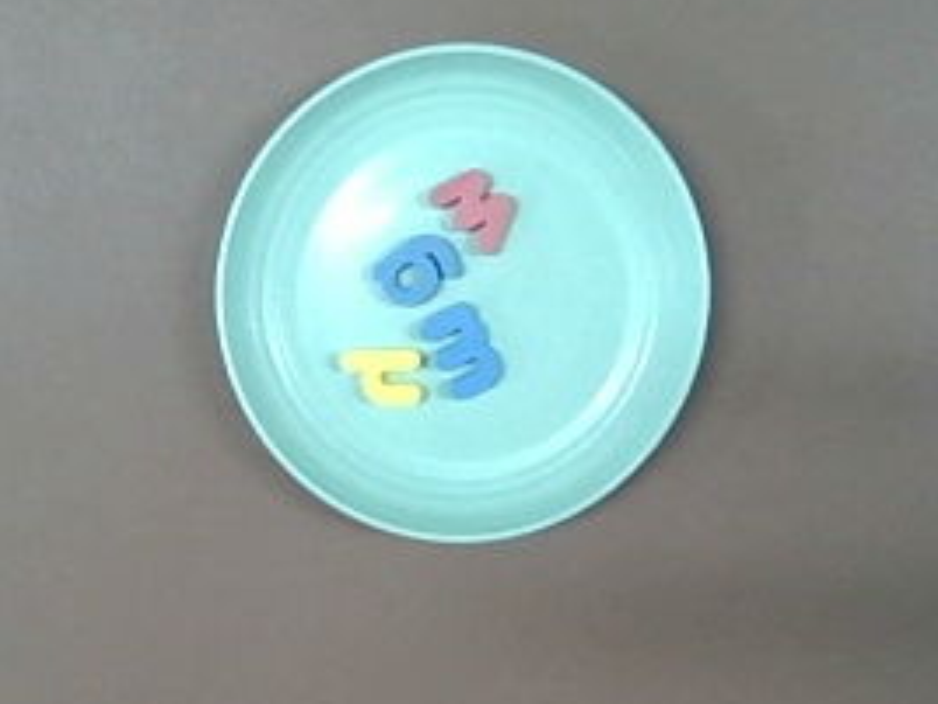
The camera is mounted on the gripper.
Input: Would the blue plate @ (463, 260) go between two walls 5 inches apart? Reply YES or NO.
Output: NO
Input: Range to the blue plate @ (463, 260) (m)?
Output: 0.566 metres
